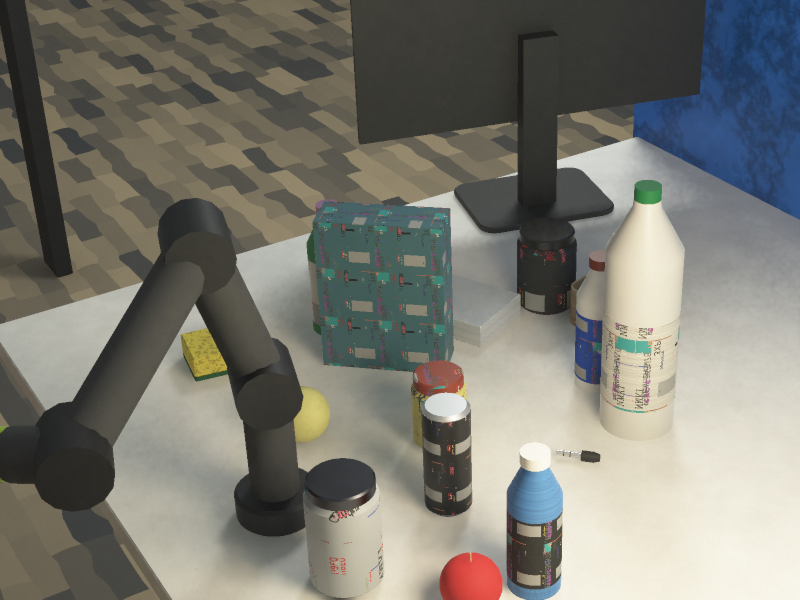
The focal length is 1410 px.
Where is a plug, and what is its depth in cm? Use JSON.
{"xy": [582, 455], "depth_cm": 162.8}
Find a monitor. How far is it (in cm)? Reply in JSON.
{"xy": [519, 80], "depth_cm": 210.9}
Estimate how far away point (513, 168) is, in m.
3.840
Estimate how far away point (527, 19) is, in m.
2.075
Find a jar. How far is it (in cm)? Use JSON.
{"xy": [546, 265], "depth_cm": 188.2}
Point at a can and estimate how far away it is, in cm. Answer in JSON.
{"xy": [447, 454], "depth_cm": 151.0}
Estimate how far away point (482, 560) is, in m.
1.405
